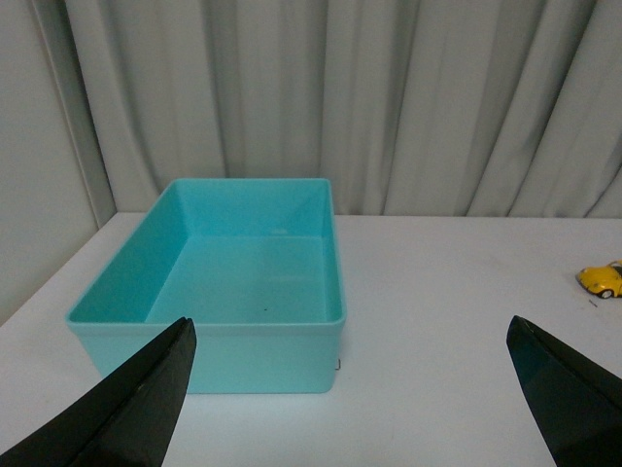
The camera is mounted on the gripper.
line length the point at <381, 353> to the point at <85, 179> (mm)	509
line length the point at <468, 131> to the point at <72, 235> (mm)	621
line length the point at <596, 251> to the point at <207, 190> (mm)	622
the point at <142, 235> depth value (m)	0.472
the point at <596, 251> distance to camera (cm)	61.8
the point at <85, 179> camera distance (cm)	59.6
